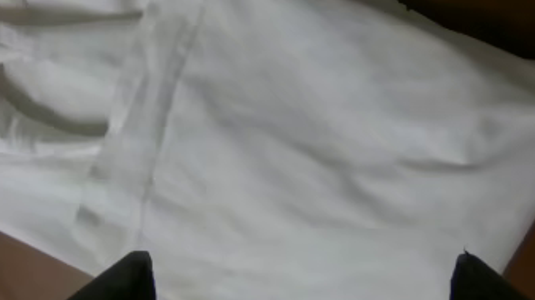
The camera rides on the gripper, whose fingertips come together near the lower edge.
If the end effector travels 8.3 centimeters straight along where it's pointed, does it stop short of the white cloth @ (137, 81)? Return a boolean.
True
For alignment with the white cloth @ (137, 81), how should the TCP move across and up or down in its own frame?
8.3 centimeters to the left, 2.4 centimeters down
